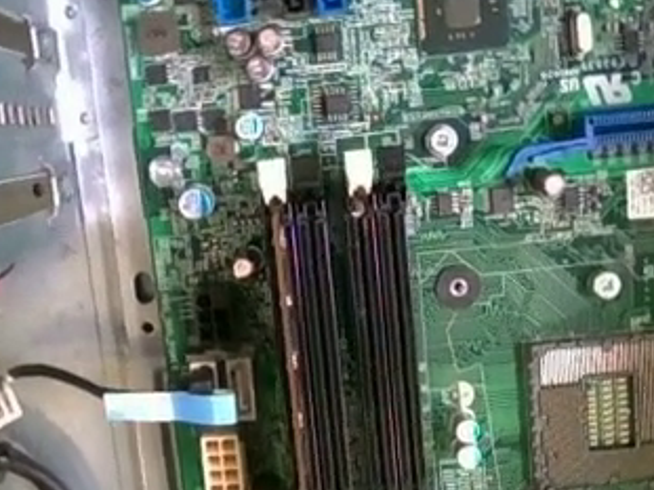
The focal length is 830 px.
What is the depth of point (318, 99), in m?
0.218
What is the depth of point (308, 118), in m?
0.219
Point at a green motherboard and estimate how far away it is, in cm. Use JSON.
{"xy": [520, 91], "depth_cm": 21.5}
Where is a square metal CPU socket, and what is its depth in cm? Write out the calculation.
Location: (604, 396)
Edge pixels: (603, 340), (615, 482)
Span in the image = sqrt((615 - 603)^2 + (482 - 340)^2) = 143 px
Physical span: about 4.1 cm
Depth = focal length * physical span / span in the image = 830 * 4.1 / 143 = 23.8 cm
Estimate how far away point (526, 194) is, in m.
0.220
